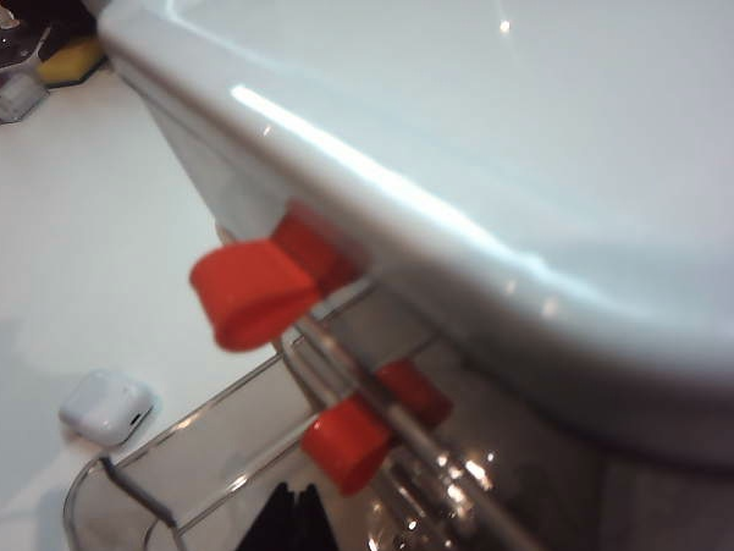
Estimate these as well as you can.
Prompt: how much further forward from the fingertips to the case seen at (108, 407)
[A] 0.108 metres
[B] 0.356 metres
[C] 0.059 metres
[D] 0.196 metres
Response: D

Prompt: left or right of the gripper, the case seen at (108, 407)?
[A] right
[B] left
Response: B

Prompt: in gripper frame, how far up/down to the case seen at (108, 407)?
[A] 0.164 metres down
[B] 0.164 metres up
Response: A

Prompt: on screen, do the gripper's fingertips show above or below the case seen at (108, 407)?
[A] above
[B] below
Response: B

